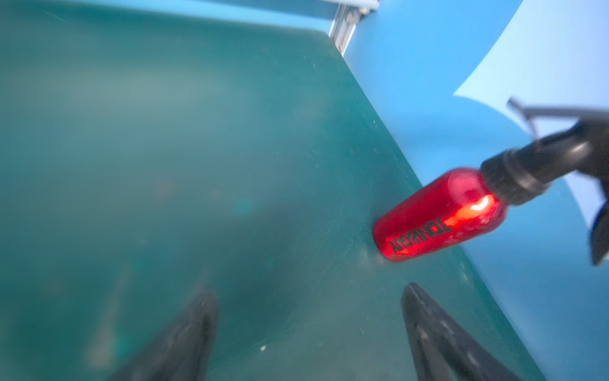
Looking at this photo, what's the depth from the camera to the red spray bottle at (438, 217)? Approximately 16.0 centimetres.
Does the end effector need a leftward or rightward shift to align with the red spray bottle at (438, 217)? From what I can see, right.
